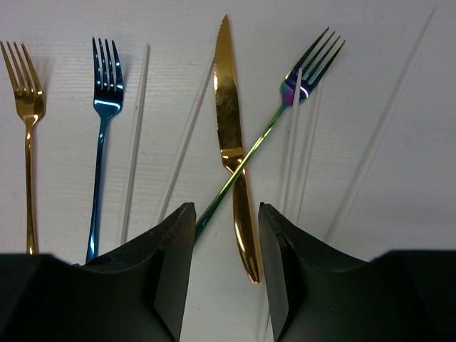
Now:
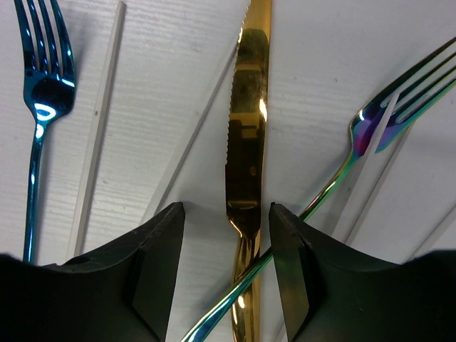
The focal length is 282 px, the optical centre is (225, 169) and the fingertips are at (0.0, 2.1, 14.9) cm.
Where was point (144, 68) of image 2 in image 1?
[162, 78]
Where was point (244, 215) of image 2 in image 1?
[233, 160]
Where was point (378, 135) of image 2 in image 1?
[298, 92]
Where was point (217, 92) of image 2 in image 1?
[207, 86]
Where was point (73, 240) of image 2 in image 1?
[123, 207]
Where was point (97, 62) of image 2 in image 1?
[135, 79]
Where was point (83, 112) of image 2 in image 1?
[128, 109]
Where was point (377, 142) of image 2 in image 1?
[298, 97]
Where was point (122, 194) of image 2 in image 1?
[153, 161]
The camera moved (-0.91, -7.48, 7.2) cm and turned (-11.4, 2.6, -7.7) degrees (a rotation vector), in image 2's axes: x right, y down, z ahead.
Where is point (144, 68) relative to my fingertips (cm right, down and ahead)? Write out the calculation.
In image 1: (162, 78)
Lens distortion: small
Corrected for the turn = (162, 78) rotated by (11.4, -2.6, 7.7) degrees = (160, 0)
Shift in y = 0 − 68 = -68 px
Pixels from centre = 0 − 169 = -169 px
Depth = (focal length × move down − pixels from centre × move ahead) / shift = (282 × (-7.48) − (-169) × 7.2) / (-68) = (-2109.36 − (-1216.8)) / (-68) = -892.56 / (-68) = 13.1 cm
Right of the camera = (x − centre x) × depth / focal length = (144 − 225) × 13.1 / 282 = -3.8 cm
Down from the camera = (y − centre y) × depth / focal length = (68 − 169) × 13.1 / 282 = -4.7 cm
Offset = (right, down, depth) − fingertips = (-3.8, -4.7, 13.1) − (0.0, 2.1, 14.9) = (-3.8, -6.8, -1.8) cm
Between the fingers? no
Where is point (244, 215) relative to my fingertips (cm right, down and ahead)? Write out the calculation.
In image 1: (233, 160)
Lens distortion: small
Corrected for the turn = (233, 160) rotated by (11.4, -2.6, 7.7) degrees = (225, 103)
Shift in y = 103 − 215 = -112 px
Pixels from centre = 103 − 169 = -66 px
Depth = (focal length × move down − pixels from centre × move ahead) / shift = (282 × (-7.48) − (-66) × 7.2) / (-112) = (-2109.36 − (-475.2)) / (-112) = -1634.16 / (-112) = 14.6 cm
Right of the camera = (x − centre x) × depth / focal length = (244 − 225) × 14.6 / 282 = 1.0 cm
Down from the camera = (y − centre y) × depth / focal length = (215 − 169) × 14.6 / 282 = 2.4 cm
Offset = (right, down, depth) − fingertips = (1.0, 2.4, 14.6) − (0.0, 2.1, 14.9) = (1.0, 0.3, -0.3) cm
Between the fingers? yes
